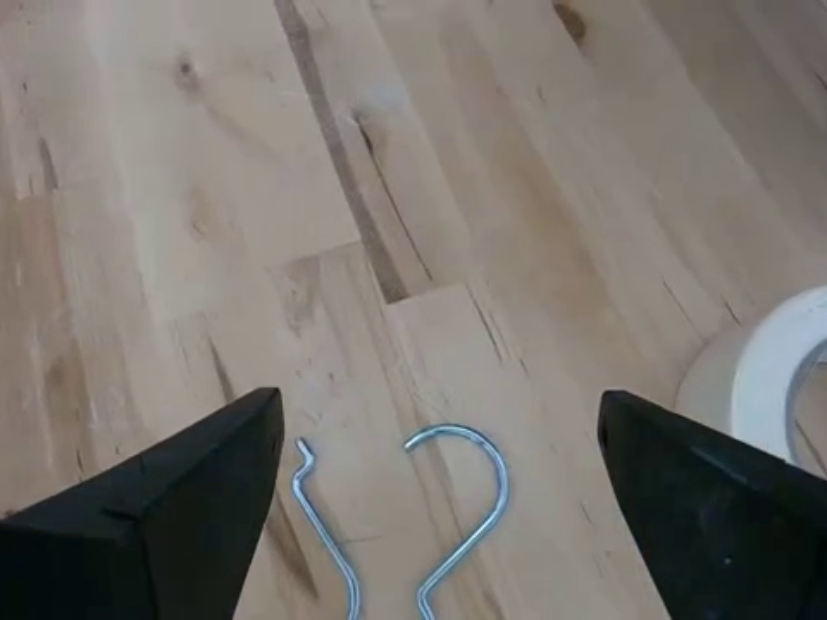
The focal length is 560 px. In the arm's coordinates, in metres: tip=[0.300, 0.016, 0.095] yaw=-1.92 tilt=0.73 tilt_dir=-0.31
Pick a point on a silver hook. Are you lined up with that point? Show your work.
Silver hook: pixel (447, 429)
Where the gripper would land if lowered straight down: (428, 463)
Offset right in the picture ≈ 0.007 m
Offset up in the picture ≈ 0.012 m
Picture right, in the arm's axes = (cos(yaw), sin(yaw)) = (cos(-1.92), sin(-1.92)) = (-0.342, -0.940)
Picture up, in the arm's axes = (-sin(yaw), cos(yaw)) = (0.940, -0.342)
Move = offset right × picture right + offset up × picture up = 0.007 × (-0.342, -0.940) + 0.012 × (0.940, -0.342) = (0.009, -0.011) m
Goal = tip + move = (0.300, 0.016) + (0.009, -0.011) = (0.309, 0.005) m
Length of the move = √(0.009² + (-0.011)²) = 0.014 m
Lined up (within 0.02 m)? 0.014 < 0.02, so yes
